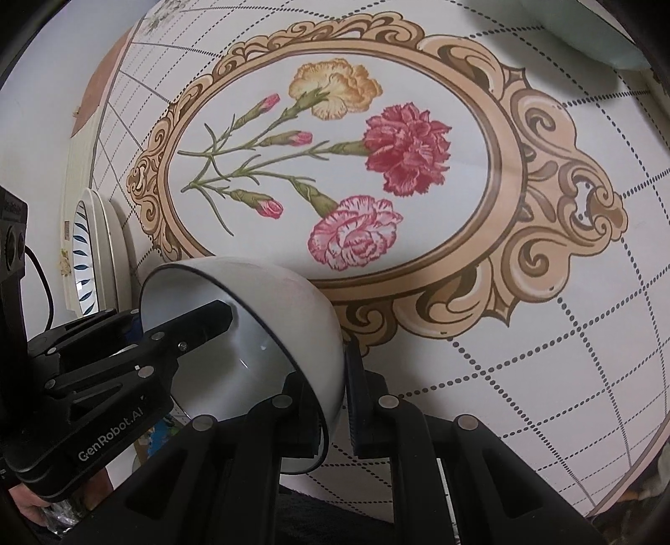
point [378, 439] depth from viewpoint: 0.065 meters
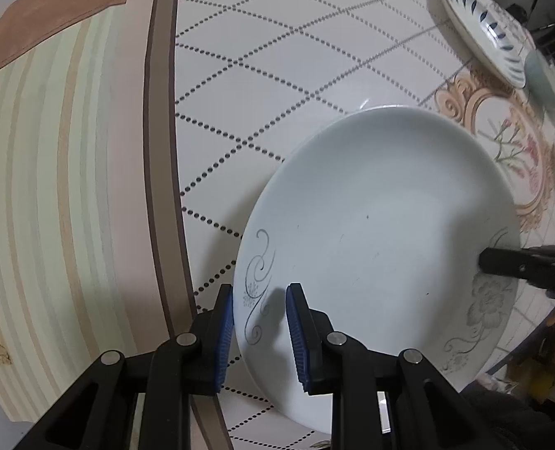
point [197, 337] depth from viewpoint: 0.076 meters
